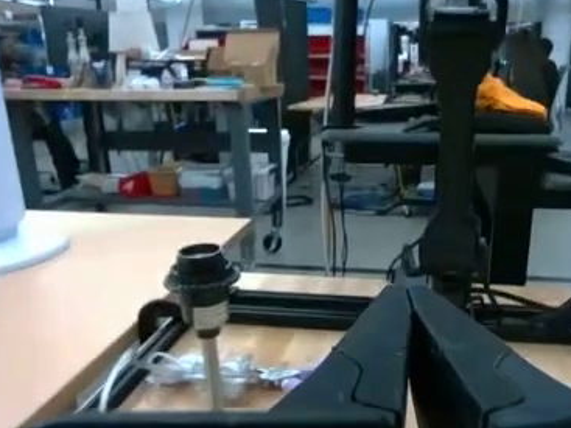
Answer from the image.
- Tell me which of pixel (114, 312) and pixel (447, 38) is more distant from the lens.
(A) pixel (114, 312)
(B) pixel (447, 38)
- A
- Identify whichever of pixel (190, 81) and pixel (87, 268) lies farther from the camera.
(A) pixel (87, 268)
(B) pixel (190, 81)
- B
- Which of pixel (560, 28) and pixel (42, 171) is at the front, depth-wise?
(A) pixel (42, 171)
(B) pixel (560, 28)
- A
